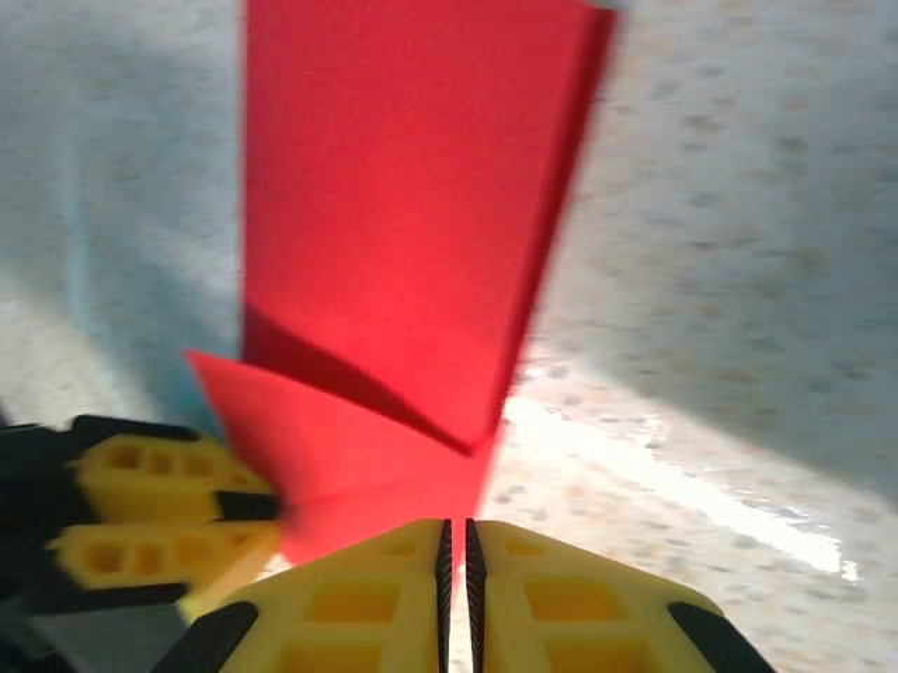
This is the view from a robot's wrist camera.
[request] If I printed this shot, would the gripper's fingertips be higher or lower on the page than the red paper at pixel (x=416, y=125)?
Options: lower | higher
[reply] lower
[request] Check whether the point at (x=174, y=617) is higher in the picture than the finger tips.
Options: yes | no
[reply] no
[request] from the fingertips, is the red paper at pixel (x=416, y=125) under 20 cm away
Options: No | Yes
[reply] Yes
